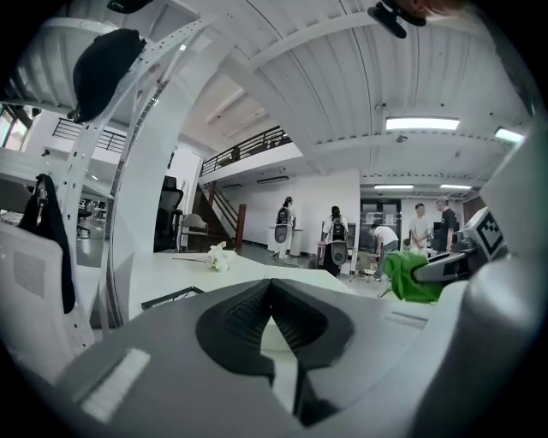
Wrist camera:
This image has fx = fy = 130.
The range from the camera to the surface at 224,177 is 4387 millimeters.
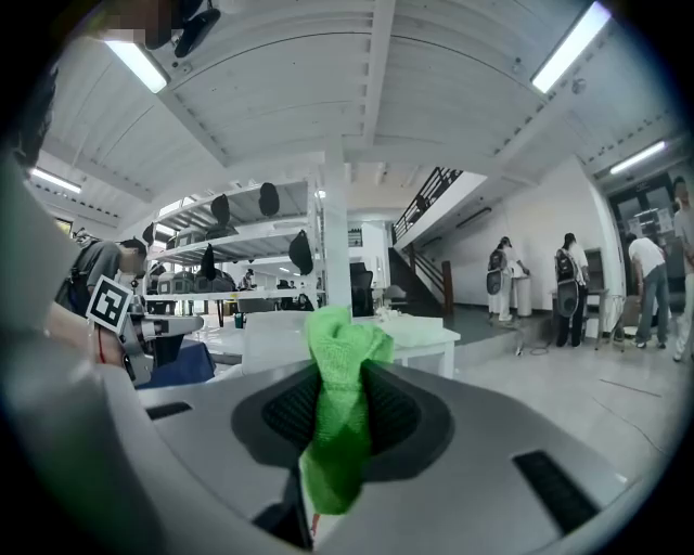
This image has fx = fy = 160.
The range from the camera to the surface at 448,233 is 4663 millimeters.
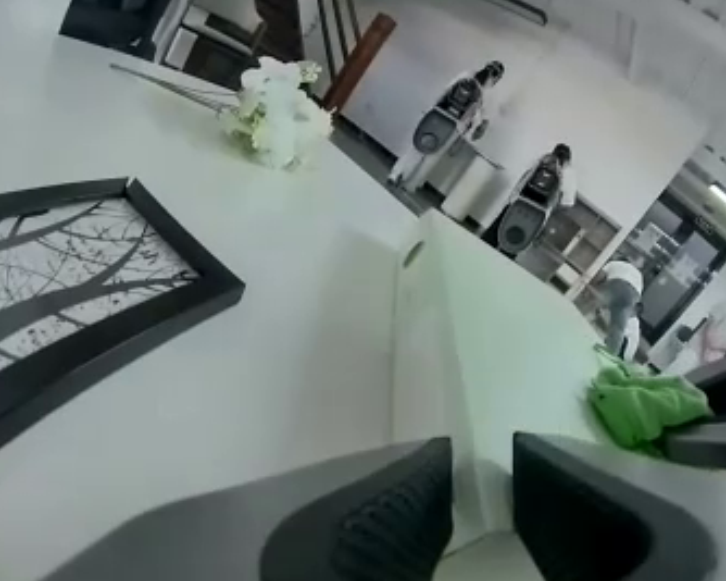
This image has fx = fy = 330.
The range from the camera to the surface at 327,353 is 196 millimeters.
